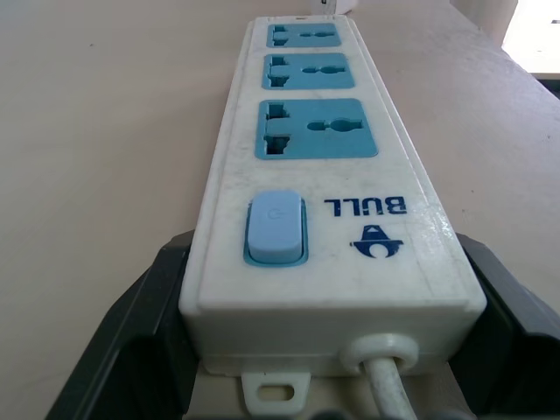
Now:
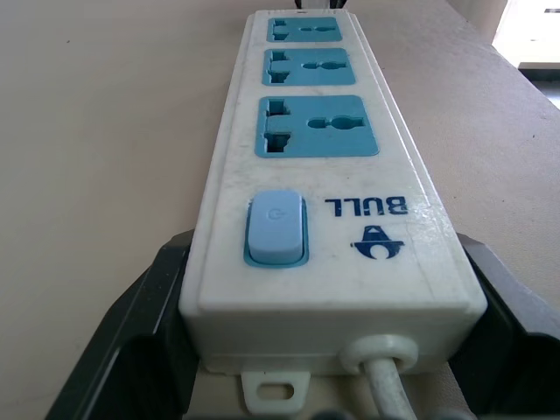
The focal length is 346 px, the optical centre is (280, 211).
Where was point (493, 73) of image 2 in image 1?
[507, 78]
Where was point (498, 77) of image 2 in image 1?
[512, 81]
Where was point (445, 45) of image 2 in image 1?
[459, 51]
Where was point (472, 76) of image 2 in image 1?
[486, 80]
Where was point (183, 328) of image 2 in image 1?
on the gripper
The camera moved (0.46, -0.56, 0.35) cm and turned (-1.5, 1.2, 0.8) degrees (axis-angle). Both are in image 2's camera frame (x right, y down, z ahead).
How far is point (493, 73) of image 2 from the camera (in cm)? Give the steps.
Match in image 1: (507, 78)
Lens distortion: small
With the camera's turn undone = (507, 78) rotated by (1.5, -1.2, -0.8) degrees = (497, 66)
Disparity in y = 66 − 73 = -7 px, too small to triangulate
Depth by eye ≈ 20.1 cm
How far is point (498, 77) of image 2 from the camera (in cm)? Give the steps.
Match in image 1: (512, 81)
Lens distortion: small
With the camera's turn undone = (512, 81) rotated by (1.5, -1.2, -0.8) degrees = (502, 69)
Disparity in y = 69 − 77 = -8 px, too small to triangulate
Depth by eye ≈ 19.8 cm
